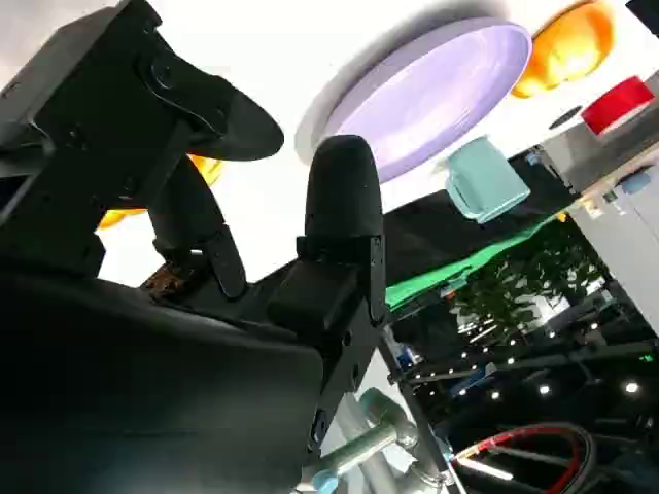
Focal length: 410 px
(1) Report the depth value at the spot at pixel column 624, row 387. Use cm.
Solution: Maybe 371.4cm.
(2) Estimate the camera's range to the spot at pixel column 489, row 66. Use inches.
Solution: 13.3in, roughly.
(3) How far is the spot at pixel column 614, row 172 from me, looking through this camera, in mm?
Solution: The camera is 1673mm from the spot at pixel column 614, row 172.
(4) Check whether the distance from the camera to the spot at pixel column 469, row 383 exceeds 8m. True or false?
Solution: false
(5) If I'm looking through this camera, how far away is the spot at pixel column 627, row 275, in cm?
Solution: Somewhere near 247.2cm.
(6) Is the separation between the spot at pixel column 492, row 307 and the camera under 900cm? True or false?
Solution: true
